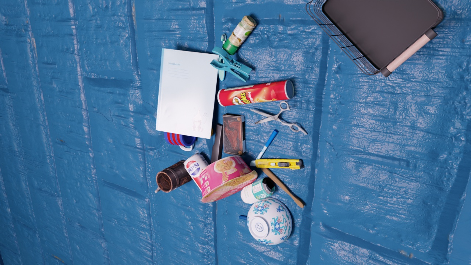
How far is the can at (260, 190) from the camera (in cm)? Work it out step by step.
Edge pixels: (240, 197), (274, 183)
Actual size across the line of sight: about 10.9 cm
Size in the image = sqrt((274 - 240)^2 + (197 - 183)^2) = 37 px
Focal length: about 340 px
Distance = focal length * actual size / size in the image = 340 * 10.9 / 37 = 100.2 cm
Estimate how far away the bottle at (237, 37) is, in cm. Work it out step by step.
Edge pixels: (252, 18), (226, 51)
Actual size across the line of sight: about 11.5 cm
Size in the image = sqrt((252 - 226)^2 + (51 - 18)^2) = 42 px
Distance = focal length * actual size / size in the image = 340 * 11.5 / 42 = 93.1 cm
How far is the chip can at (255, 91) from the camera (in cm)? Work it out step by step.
Edge pixels: (217, 99), (293, 88)
Actual size across the line of sight: about 21.1 cm
Size in the image = sqrt((293 - 217)^2 + (99 - 88)^2) = 77 px
Distance = focal length * actual size / size in the image = 340 * 21.1 / 77 = 93.2 cm
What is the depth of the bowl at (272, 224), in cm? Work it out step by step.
Edge pixels: (269, 197), (269, 244)
Actual size across the line of sight: about 14.0 cm
Size in the image = 244 - 197 = 47 px
Distance = focal length * actual size / size in the image = 340 * 14.0 / 47 = 101.3 cm
